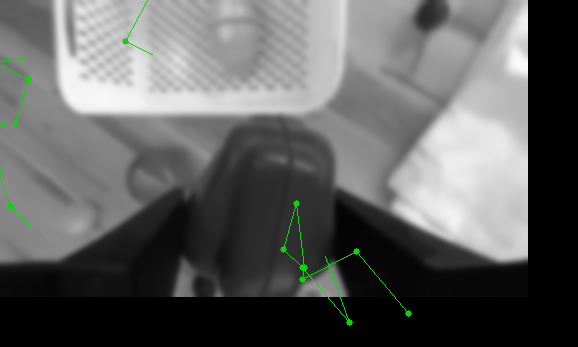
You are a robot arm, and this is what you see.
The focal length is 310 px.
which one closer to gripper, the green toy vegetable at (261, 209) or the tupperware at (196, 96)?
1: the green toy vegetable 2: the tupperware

1

